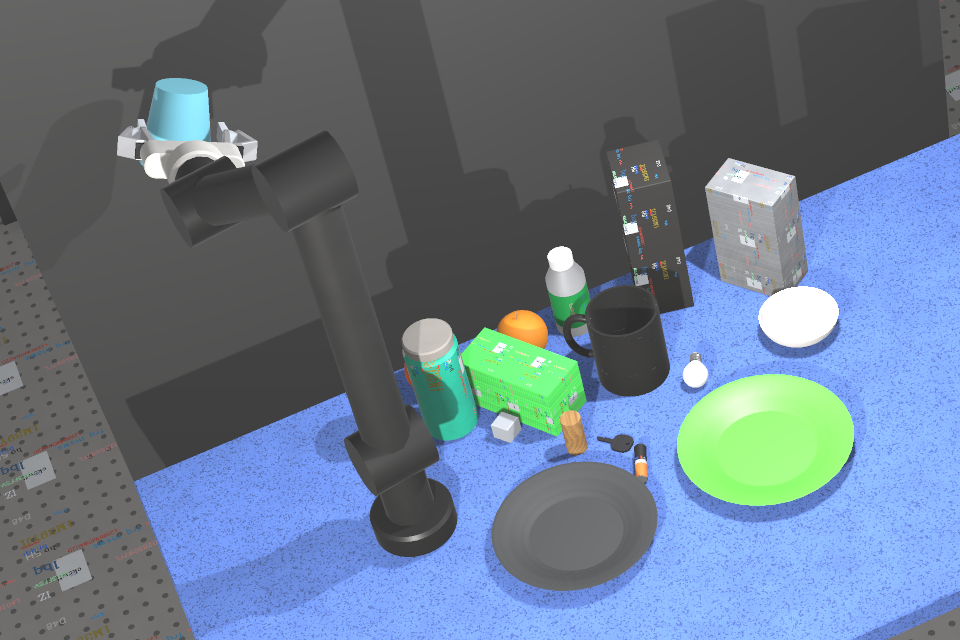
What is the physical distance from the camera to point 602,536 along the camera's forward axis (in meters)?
2.677

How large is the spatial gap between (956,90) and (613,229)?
1.377 m

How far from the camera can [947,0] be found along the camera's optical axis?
15.546 feet

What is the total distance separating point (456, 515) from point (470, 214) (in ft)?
2.198

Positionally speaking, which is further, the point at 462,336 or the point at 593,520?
the point at 462,336

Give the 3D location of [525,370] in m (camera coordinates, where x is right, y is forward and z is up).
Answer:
(0.054, 2.795, -0.060)

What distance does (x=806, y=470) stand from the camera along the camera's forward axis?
268.6 centimetres

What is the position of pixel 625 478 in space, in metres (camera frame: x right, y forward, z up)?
(0.167, 2.715, -0.182)

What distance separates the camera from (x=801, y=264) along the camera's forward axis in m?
2.900

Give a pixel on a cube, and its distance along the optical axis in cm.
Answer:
(506, 427), 280.0 cm

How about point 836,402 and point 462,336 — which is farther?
point 462,336

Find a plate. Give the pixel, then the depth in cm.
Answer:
(574, 526), 269.6 cm

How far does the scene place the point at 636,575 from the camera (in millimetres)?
2632

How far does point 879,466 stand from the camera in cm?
267.6

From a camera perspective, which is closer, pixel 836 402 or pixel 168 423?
pixel 836 402

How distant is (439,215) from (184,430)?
476mm

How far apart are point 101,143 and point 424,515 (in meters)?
0.678

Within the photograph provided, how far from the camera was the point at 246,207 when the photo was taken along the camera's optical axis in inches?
97.20

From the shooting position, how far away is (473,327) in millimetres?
3425
